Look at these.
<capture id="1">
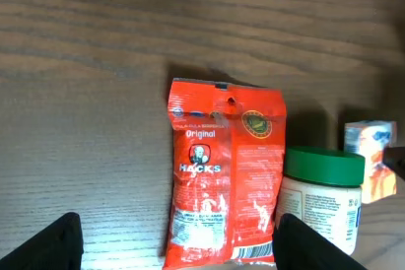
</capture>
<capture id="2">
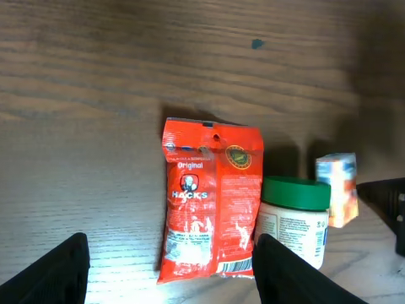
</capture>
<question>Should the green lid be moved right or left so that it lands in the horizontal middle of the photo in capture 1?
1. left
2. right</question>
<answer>1. left</answer>
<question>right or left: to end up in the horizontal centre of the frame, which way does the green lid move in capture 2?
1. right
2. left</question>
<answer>2. left</answer>
